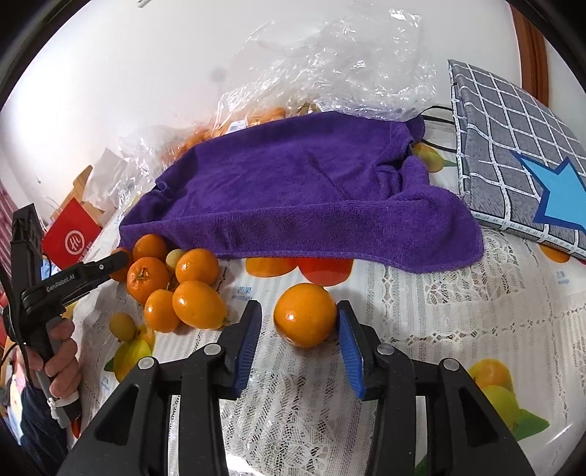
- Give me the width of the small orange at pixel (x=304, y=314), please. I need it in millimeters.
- 30mm.
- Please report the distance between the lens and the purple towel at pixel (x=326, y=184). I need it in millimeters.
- 196mm.
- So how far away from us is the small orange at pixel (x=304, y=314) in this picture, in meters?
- 0.101m.
